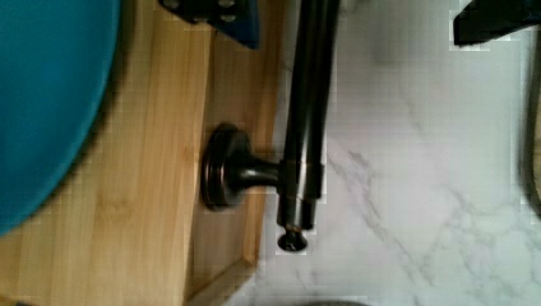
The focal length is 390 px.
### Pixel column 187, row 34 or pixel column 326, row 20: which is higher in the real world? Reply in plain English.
Pixel column 187, row 34 is higher.

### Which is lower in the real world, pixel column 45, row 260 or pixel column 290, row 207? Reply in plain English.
Pixel column 290, row 207 is lower.

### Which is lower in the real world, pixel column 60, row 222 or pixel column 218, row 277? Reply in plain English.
It's pixel column 218, row 277.

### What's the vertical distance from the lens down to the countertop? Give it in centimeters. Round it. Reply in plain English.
It's 29 centimetres up.

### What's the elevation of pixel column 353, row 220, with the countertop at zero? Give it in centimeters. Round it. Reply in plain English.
It's 0 centimetres up.

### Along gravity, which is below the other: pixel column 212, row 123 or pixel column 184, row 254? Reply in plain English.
Pixel column 212, row 123 is lower.

